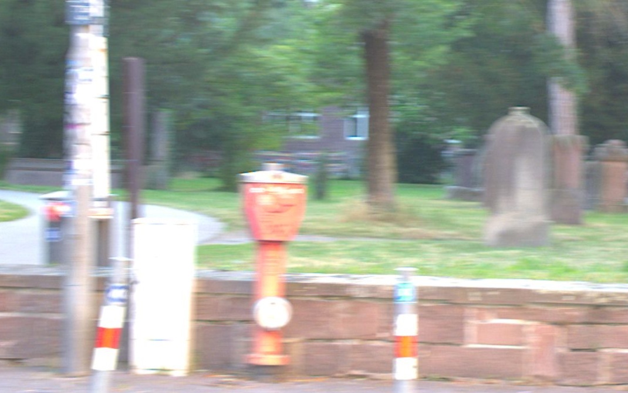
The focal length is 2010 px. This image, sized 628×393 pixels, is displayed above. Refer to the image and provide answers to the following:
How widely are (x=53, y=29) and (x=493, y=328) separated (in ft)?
137

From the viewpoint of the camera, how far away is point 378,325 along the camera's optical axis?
12244 millimetres

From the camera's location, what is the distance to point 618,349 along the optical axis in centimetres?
1204

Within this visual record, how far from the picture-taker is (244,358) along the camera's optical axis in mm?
12360

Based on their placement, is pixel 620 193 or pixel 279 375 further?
pixel 620 193

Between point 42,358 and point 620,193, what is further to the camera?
point 620,193

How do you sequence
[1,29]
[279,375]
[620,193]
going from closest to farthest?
1. [279,375]
2. [620,193]
3. [1,29]

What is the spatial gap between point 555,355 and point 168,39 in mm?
44714

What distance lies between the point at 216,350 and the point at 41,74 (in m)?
42.7

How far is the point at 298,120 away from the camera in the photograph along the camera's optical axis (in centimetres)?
5831

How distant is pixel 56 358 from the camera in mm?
12546

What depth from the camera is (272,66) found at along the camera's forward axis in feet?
196

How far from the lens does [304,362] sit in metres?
12.3

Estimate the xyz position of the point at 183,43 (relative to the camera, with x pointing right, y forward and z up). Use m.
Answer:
(-3.76, 58.10, 4.37)

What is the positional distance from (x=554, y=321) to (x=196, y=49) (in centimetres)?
4366

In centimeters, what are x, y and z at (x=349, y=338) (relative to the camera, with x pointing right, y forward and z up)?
(22, 1228, -86)

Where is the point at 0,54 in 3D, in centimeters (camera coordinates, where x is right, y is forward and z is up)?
(-828, 5355, 373)

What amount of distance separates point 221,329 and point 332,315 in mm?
702

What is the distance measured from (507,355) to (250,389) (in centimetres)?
158

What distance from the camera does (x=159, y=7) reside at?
5866 centimetres

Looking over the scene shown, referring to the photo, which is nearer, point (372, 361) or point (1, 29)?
point (372, 361)

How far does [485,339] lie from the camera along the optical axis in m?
12.2

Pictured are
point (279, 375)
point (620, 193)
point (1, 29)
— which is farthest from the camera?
point (1, 29)
